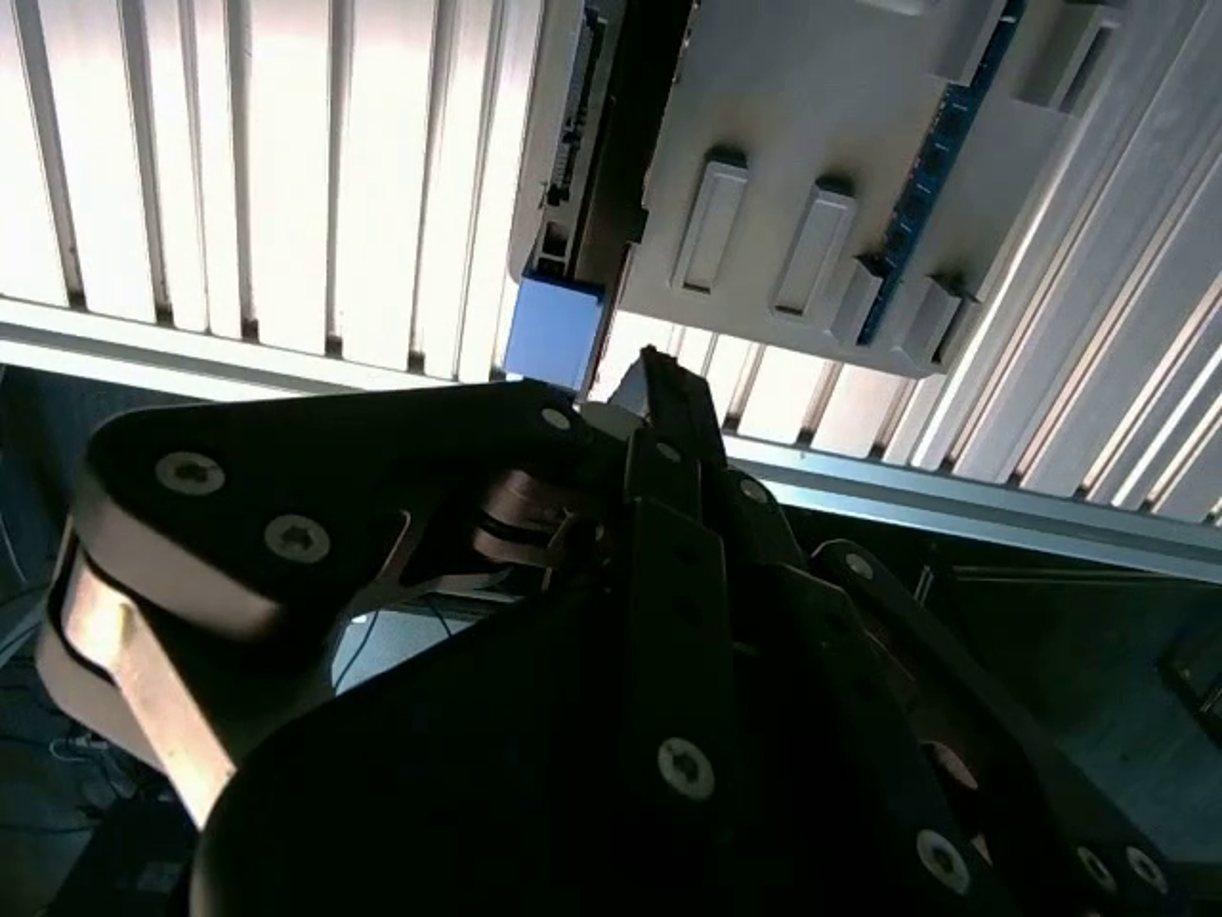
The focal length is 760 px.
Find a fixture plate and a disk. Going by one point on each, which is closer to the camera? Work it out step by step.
Fixture plate: pixel (820, 153), depth ≈ 30.5 cm
Disk: pixel (552, 329), depth ≈ 18.7 cm
Depths: 18.7 < 30.5
Closer: disk
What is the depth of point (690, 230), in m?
0.315
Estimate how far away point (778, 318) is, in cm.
33.5
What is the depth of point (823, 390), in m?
0.373
